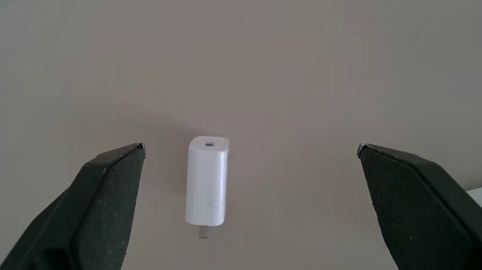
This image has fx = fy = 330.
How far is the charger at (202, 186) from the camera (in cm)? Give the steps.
Physical size ≈ 2.2 cm
Endpoints: (187, 186), (226, 188)
Size in the image = √((226 - 187)² + (188 - 186)²) = 39 px
Depth = focal length × physical size / size in the image = 330 × 2.2 / 39 = 18.6 cm
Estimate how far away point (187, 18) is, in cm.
20.5
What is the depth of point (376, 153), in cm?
9.4
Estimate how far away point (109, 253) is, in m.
0.074
